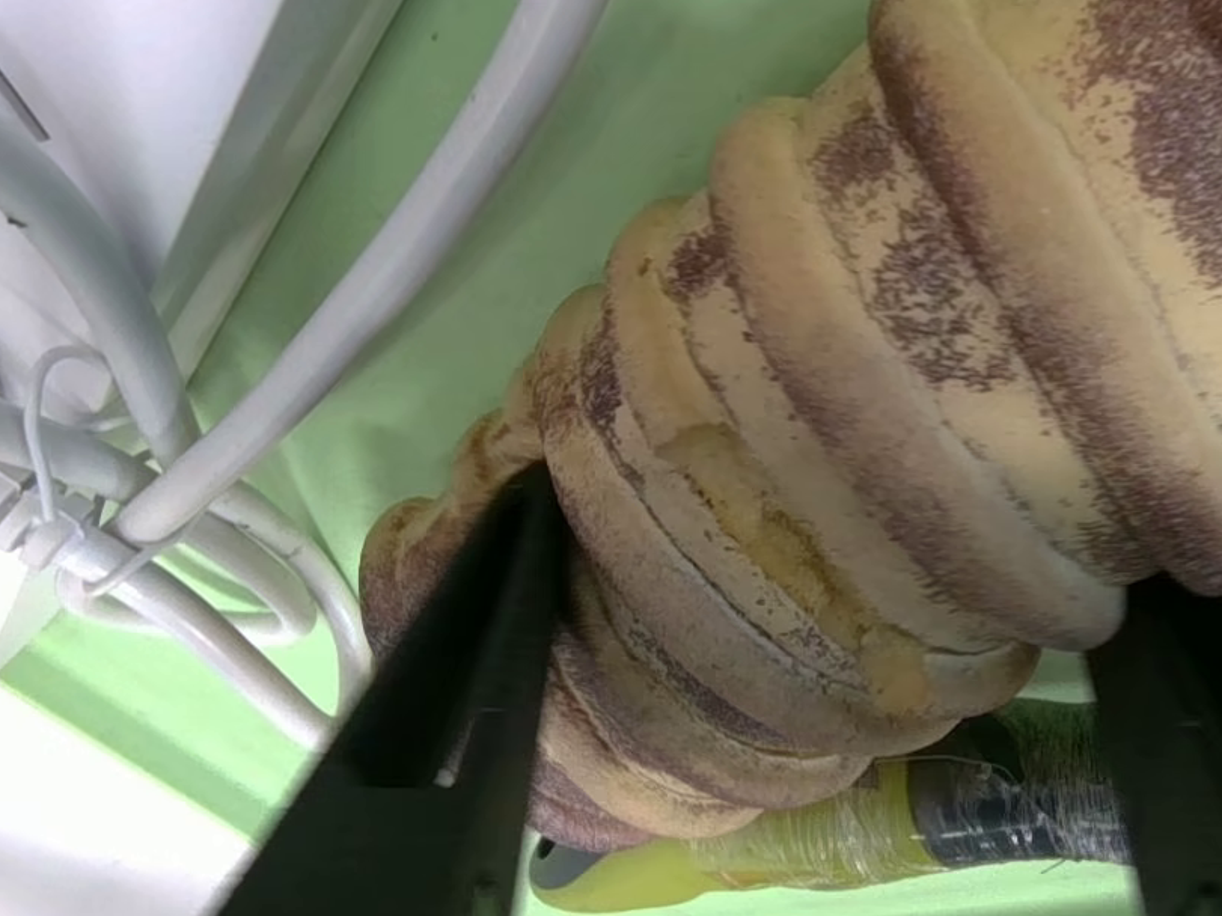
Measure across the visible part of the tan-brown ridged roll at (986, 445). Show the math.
Real size ≈ 5.7 cm
Edges: (810, 95), (1089, 648)
Size in the image = √((1089 − 810)² + (648 − 95)²) = 619 px
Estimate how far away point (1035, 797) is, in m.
0.134
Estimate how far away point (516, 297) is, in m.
0.132
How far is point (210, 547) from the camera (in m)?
0.149
